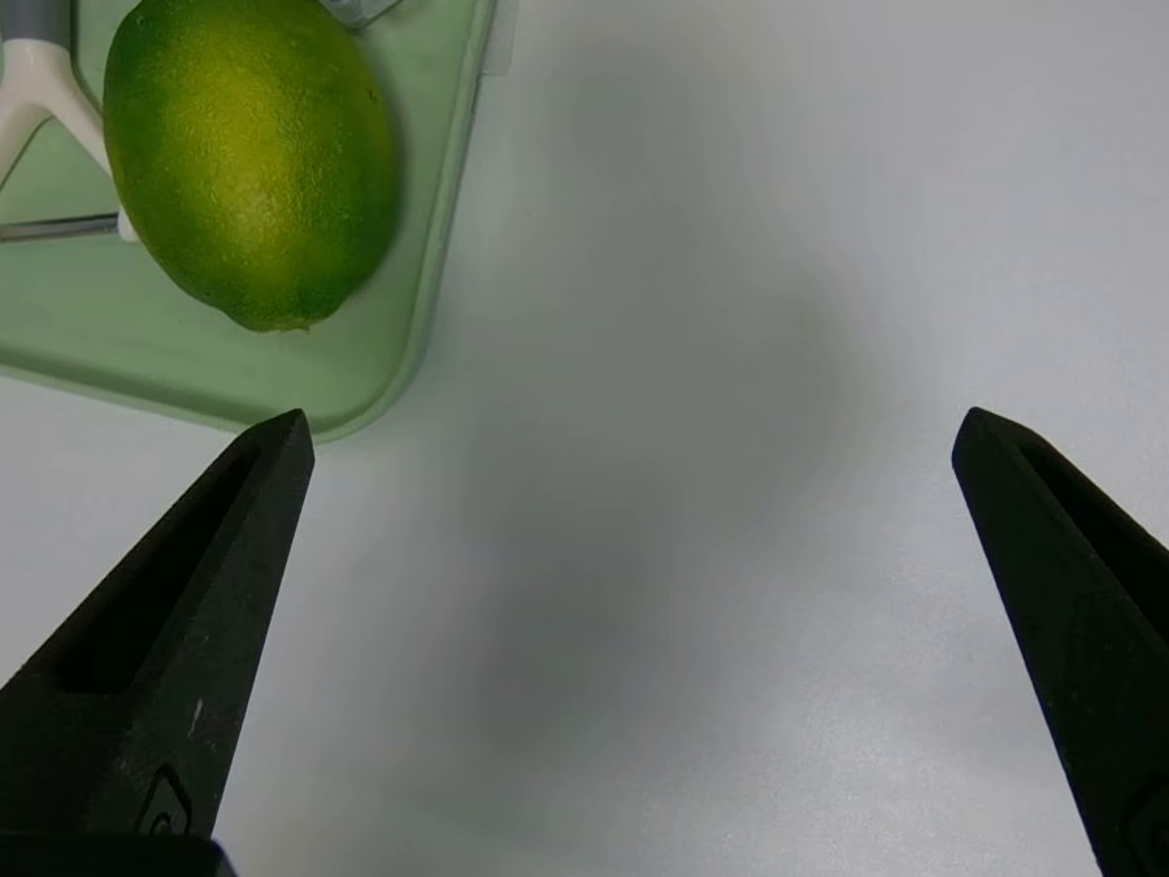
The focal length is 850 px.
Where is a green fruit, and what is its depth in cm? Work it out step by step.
Location: (247, 114)
Endpoints: (111, 165), (395, 165)
Span in pixels = 395 - 111 = 284 px
Actual span: about 6.3 cm
Distance = focal length * actual span / span in pixels = 850 * 6.3 / 284 = 18.9 cm
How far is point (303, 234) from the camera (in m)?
0.189
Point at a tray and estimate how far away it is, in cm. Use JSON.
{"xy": [62, 313], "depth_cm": 25.9}
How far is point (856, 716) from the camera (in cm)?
21.4
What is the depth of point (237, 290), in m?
0.193
